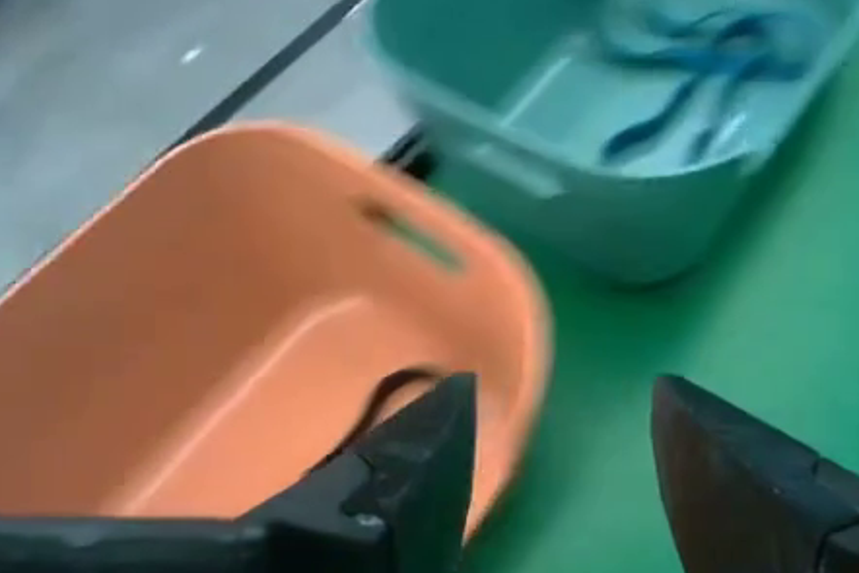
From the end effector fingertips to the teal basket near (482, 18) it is 30 centimeters.
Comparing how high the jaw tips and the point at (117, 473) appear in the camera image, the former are higher.
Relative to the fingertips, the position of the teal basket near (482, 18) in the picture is higher.
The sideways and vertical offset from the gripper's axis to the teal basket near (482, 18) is 2 centimeters left and 8 centimeters up.
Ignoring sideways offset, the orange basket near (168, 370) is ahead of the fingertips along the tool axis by 17 centimeters.
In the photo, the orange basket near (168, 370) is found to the left of the gripper.
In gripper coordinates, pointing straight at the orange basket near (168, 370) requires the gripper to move down.
